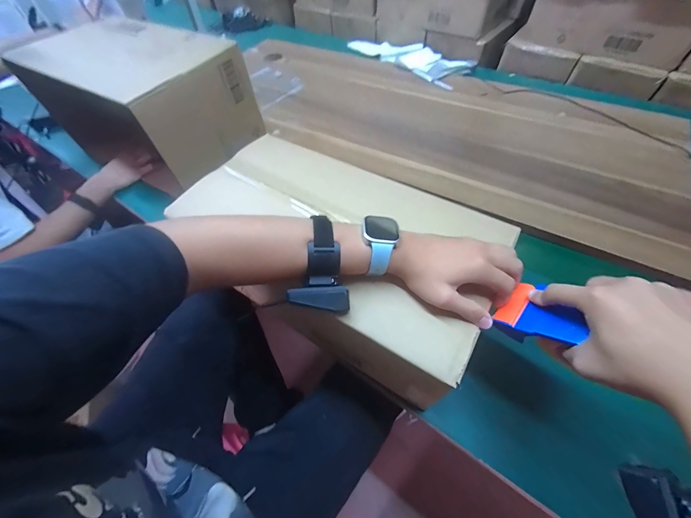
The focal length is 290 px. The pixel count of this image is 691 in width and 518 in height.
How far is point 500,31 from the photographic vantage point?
114.5 cm

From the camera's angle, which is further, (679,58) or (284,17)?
(284,17)

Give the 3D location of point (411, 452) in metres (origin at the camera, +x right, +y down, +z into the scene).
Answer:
(0.224, 0.658, 0.990)

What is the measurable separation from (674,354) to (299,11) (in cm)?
176.0

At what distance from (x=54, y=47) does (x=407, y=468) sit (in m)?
1.50

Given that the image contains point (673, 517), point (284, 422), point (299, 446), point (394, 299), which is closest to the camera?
point (673, 517)

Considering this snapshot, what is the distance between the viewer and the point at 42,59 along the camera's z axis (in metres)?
0.65

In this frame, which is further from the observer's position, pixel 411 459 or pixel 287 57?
pixel 287 57

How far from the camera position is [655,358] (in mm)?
209

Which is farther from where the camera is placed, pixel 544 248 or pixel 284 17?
pixel 284 17

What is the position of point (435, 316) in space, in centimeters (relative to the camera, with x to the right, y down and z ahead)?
(10.5, 6.7, 33.9)

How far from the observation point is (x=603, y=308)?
241 millimetres

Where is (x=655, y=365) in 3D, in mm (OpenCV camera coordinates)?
(221, 76, 208)

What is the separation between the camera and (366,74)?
97.5 centimetres

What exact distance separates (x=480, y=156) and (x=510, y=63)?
635mm

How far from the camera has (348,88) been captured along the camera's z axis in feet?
3.03

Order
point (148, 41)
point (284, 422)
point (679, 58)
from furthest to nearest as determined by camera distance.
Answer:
point (679, 58), point (148, 41), point (284, 422)

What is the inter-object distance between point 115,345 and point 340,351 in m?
0.28

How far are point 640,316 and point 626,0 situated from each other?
3.858ft

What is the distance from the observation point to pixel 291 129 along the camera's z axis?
0.83 m

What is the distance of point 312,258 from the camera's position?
1.027 ft

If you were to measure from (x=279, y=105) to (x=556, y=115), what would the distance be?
80.6 cm

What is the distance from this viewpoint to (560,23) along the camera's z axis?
0.95 metres
